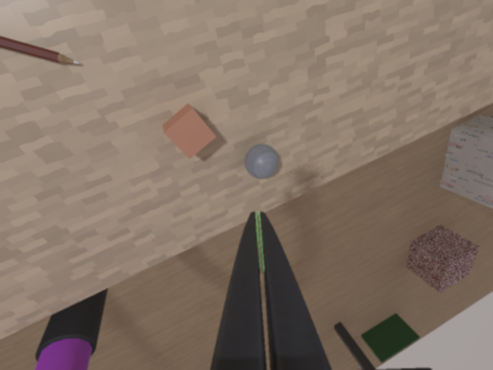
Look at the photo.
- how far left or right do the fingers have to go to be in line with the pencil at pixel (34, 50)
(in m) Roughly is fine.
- 0.22 meters left.
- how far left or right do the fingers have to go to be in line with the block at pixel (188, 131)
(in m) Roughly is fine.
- 0.08 meters left.
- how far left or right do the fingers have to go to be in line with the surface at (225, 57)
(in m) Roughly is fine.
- 0.03 meters left.
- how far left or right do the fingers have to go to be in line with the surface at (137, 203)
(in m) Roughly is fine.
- 0.17 meters left.
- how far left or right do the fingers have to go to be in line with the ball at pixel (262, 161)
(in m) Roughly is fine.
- 0.02 meters right.
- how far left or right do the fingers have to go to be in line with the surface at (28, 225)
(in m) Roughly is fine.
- 0.31 meters left.
